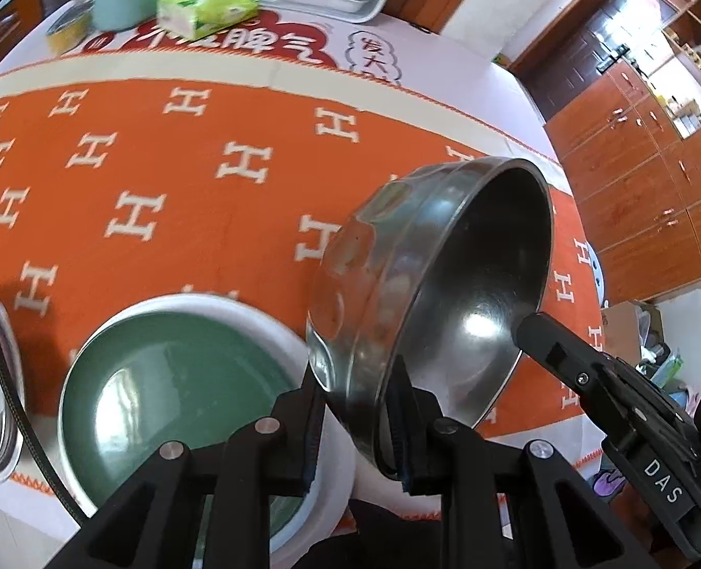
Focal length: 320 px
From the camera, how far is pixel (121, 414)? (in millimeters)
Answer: 152 millimeters
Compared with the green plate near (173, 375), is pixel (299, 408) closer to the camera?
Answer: yes
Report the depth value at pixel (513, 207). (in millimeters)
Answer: 110 millimeters
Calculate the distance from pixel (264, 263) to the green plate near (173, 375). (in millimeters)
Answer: 117 millimeters
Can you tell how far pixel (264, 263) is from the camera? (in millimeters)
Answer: 251 millimeters
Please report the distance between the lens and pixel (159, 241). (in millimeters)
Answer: 224 millimeters
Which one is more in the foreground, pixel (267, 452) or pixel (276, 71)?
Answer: pixel (267, 452)
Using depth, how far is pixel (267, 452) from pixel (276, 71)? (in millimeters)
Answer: 406 millimeters
